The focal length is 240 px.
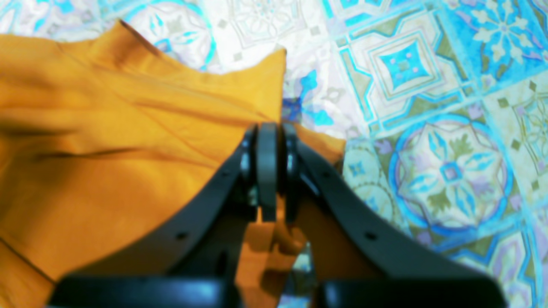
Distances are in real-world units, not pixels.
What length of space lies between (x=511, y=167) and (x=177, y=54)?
280 millimetres

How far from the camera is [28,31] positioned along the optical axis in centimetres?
20.2

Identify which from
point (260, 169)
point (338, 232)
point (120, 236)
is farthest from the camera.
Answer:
point (120, 236)

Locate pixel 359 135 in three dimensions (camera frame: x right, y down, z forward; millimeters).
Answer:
(67, -15, 183)

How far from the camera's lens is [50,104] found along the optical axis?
0.170 meters

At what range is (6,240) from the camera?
16.3cm

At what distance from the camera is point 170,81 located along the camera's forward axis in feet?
0.559

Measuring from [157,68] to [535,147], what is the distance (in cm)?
29.7

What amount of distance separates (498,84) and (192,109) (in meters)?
0.238

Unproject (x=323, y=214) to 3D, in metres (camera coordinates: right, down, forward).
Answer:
(0.015, 0.019, 0.073)

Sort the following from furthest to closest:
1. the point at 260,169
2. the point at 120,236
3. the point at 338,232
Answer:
the point at 120,236, the point at 260,169, the point at 338,232

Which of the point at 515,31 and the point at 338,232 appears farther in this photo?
the point at 515,31

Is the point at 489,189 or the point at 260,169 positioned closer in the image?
the point at 260,169

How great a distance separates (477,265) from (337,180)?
172 millimetres

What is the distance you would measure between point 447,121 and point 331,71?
0.325 ft

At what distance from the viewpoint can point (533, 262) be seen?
0.169 m

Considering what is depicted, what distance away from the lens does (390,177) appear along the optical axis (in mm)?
179

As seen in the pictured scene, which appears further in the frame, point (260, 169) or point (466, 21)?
point (466, 21)

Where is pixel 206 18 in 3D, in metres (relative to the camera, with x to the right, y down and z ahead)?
(-0.057, -0.115, 0.197)

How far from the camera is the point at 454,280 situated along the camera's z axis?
3.7cm

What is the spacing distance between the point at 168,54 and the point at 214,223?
0.595 ft

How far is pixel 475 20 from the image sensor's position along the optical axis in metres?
0.190

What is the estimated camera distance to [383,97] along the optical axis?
186mm
